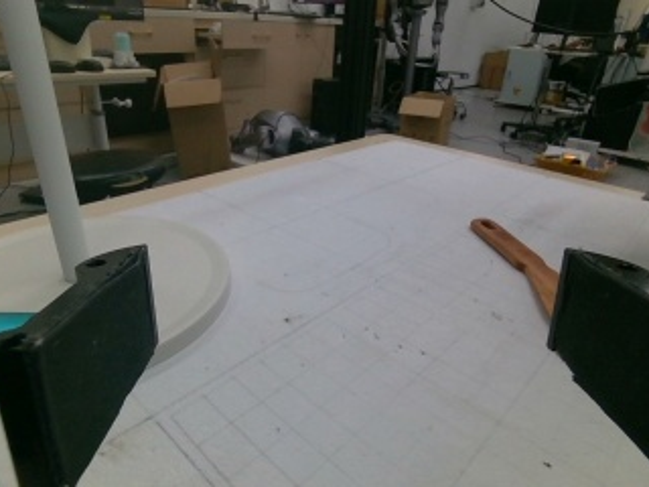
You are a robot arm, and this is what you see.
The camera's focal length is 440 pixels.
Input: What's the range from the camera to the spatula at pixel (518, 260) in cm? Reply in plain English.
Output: In this image, the depth of the spatula at pixel (518, 260) is roughly 37.7cm.
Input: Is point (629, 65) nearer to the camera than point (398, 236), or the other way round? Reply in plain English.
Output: Comparing point (398, 236) and point (629, 65), the smaller distance from the camera belongs to point (398, 236).
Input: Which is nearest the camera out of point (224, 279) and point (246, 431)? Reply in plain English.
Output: Between point (224, 279) and point (246, 431), the one that comes first in depth is point (246, 431).
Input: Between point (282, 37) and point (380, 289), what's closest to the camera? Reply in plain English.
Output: Looking at point (282, 37) and point (380, 289), the camera sits closer to point (380, 289).
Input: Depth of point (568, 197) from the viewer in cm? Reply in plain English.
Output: From the lens, point (568, 197) is about 56.0cm away.
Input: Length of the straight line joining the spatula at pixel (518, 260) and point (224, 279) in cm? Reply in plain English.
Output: The straight-line distance between the spatula at pixel (518, 260) and point (224, 279) is 24.4cm.
